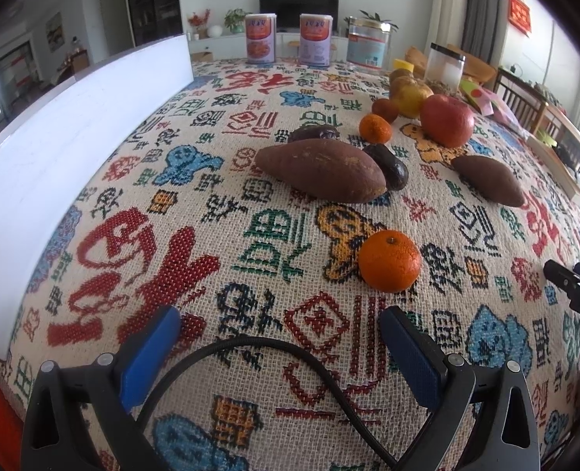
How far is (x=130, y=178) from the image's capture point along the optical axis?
0.18 meters

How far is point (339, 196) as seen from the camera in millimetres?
146

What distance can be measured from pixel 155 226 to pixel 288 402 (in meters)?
0.13

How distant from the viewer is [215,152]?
0.20 meters

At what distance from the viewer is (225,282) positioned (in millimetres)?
123

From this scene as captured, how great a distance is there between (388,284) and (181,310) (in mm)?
106

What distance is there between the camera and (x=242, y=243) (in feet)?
0.45

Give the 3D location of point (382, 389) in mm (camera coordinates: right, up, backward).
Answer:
(44, -72, -90)

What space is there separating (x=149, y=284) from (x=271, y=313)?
72 millimetres

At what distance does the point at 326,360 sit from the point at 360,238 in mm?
76

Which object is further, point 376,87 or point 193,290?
point 376,87

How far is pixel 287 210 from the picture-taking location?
15.5cm

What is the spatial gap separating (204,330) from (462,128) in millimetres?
297

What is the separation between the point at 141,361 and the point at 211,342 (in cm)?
4.3

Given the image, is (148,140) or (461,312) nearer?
(461,312)

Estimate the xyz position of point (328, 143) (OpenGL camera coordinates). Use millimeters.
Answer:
(24, 56, -138)

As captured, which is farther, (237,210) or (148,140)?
(148,140)

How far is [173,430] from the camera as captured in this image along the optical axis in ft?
0.24

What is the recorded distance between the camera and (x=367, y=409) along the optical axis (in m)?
0.08

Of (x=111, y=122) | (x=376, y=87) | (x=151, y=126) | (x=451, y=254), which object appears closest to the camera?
(x=451, y=254)

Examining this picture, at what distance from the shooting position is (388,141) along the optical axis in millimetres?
207

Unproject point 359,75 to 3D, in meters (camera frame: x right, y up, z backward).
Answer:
(0.141, 0.316, -0.385)

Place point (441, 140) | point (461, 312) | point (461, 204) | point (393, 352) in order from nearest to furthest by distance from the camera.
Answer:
point (393, 352), point (461, 312), point (461, 204), point (441, 140)
